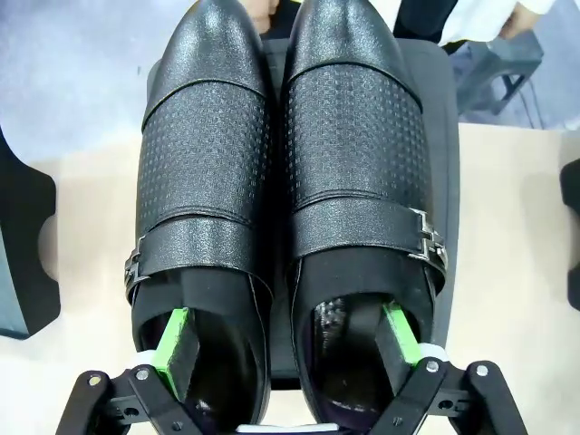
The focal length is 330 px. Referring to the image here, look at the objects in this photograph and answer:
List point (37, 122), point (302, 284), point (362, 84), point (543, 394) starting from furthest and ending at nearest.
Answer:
point (37, 122) → point (543, 394) → point (362, 84) → point (302, 284)

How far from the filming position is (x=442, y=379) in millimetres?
84

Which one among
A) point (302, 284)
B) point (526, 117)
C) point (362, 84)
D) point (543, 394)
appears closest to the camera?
point (302, 284)

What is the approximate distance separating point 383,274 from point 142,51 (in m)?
1.44

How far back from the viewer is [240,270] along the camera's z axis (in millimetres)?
119

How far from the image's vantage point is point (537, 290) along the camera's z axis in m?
0.29

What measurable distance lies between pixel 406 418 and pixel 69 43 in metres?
1.85

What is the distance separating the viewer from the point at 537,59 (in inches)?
28.93

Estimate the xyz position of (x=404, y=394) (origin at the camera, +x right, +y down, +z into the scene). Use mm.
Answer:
(32, 47, 78)

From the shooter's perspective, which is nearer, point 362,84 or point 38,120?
point 362,84

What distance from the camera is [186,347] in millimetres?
108

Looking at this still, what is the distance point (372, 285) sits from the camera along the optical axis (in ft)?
0.35

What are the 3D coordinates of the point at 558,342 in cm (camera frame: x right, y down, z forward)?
(32.1, 14.3, 27.8)

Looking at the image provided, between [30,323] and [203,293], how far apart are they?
29.0 centimetres

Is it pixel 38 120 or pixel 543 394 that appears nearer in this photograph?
pixel 543 394

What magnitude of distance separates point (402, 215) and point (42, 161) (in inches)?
16.56

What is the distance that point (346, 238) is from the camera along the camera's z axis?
0.369 feet

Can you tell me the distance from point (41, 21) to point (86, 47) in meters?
0.59

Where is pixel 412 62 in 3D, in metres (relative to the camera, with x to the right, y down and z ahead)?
(0.083, -0.108, 0.192)

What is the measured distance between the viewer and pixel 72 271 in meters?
0.31

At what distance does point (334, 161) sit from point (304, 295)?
5.3 cm

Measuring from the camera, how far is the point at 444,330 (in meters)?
0.22
